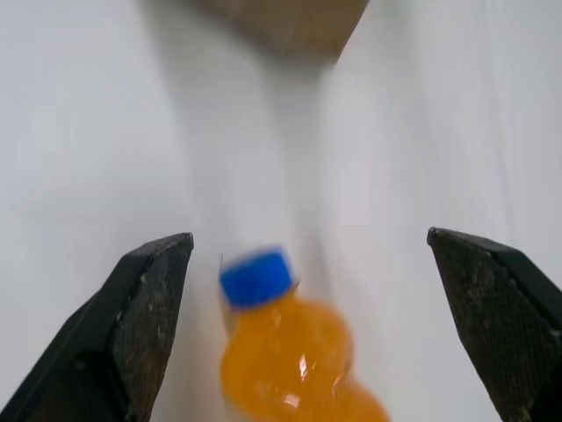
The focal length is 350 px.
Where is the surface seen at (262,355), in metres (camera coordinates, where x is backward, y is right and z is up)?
(-0.128, -0.005, -0.054)

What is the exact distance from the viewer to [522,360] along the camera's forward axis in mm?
64

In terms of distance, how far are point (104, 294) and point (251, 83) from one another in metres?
0.142

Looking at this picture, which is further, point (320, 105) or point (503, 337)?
point (320, 105)

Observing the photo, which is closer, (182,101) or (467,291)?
(467,291)

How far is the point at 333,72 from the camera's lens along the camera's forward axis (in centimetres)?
20.8

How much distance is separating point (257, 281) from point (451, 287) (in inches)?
2.80

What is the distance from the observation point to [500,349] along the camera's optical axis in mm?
69

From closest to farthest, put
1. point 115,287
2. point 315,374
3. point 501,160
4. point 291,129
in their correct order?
point 115,287
point 315,374
point 291,129
point 501,160

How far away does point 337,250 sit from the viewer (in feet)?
0.657

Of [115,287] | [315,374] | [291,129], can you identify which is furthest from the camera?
[291,129]

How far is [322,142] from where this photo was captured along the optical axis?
0.203 m

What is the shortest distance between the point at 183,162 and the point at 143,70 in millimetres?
43

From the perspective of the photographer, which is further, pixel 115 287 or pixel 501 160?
pixel 501 160

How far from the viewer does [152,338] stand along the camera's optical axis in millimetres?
72

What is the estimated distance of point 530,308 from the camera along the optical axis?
0.062 m

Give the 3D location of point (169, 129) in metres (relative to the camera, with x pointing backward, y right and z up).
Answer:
(-0.157, -0.048, 0.036)

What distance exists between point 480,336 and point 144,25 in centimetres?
16.9

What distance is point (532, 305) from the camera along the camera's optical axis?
6.2 cm

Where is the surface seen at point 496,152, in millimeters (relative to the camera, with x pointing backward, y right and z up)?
(-312, 200, 52)

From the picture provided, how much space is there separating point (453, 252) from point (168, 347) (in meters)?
0.075

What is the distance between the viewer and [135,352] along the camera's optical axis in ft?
0.212
